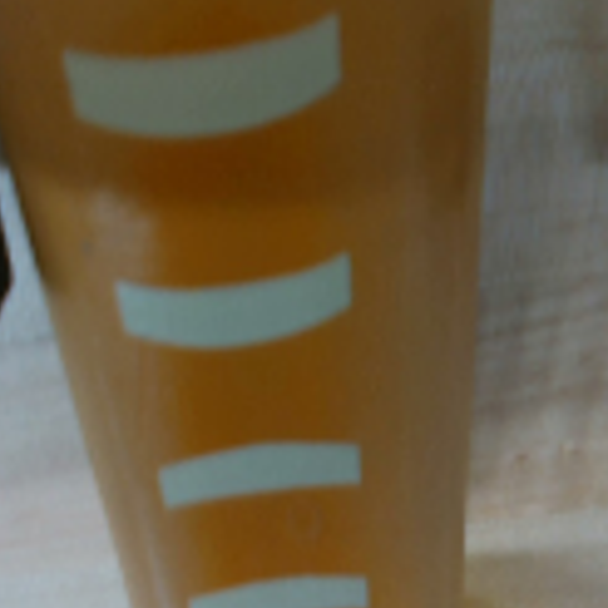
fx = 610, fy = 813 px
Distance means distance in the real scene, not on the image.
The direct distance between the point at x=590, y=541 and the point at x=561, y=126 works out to 6 centimeters.
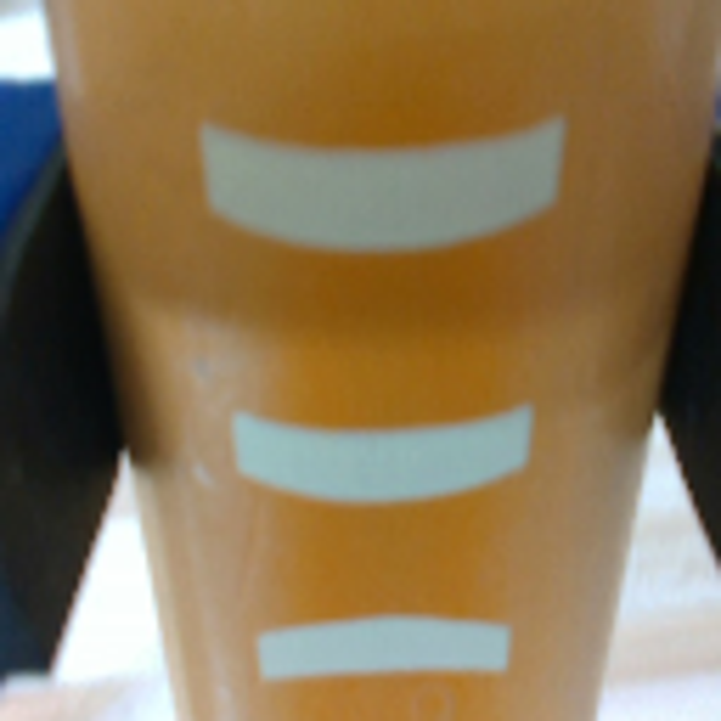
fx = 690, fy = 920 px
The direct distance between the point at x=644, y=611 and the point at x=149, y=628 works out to 21 centimeters.
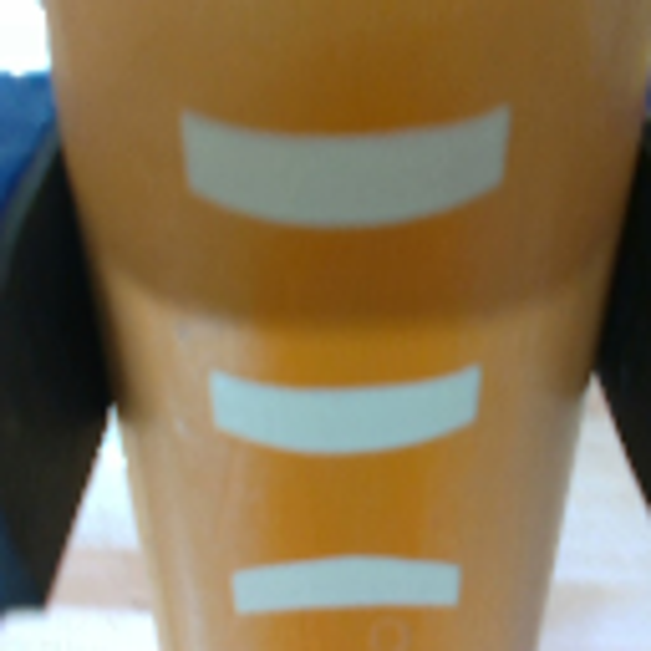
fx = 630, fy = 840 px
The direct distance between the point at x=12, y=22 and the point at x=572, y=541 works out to 32 centimeters.
